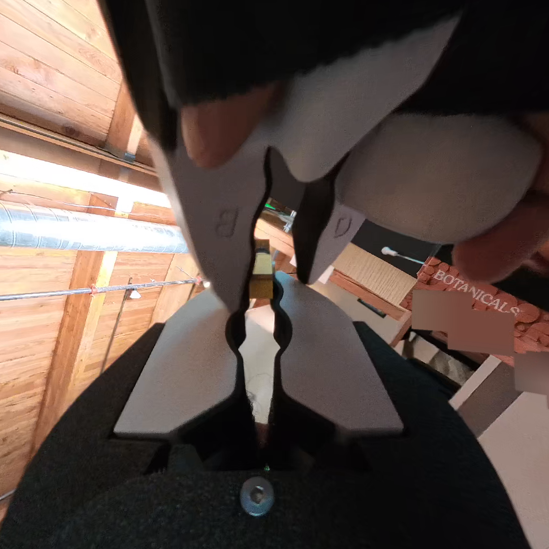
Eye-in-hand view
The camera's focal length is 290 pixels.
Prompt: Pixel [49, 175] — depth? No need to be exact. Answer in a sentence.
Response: I'd estimate 133 cm.

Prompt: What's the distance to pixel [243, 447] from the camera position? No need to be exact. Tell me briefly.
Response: Maybe 11 cm.

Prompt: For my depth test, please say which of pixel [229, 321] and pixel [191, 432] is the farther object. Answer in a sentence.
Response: Pixel [229, 321] is the farther one.

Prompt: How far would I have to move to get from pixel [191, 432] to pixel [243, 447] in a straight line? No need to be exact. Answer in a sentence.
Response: I'd say 6 cm.

